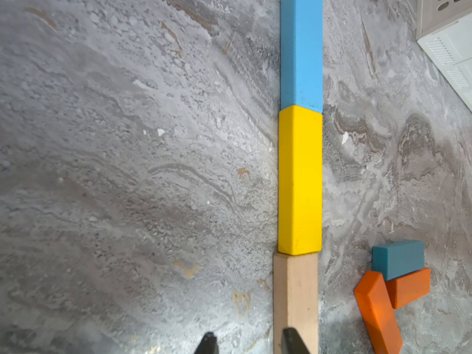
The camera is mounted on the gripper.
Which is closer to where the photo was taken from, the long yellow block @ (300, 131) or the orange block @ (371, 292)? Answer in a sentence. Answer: The long yellow block is in front.
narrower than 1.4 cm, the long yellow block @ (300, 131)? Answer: Nope.
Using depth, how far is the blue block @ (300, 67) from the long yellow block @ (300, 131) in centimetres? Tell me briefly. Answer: approx 4.0 cm
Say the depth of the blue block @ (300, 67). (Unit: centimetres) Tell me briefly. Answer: Depth: 15.3 cm.
